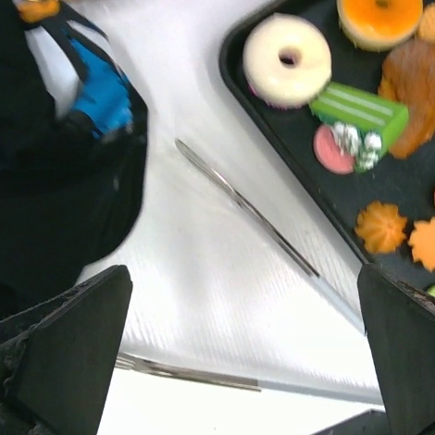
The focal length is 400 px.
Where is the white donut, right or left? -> right
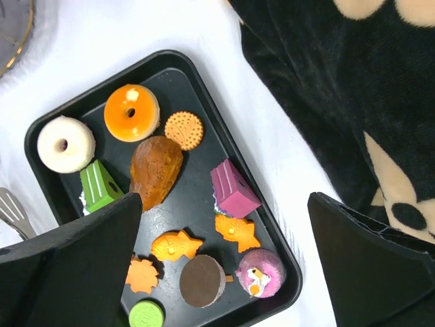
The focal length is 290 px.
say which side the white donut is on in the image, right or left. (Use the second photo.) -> left
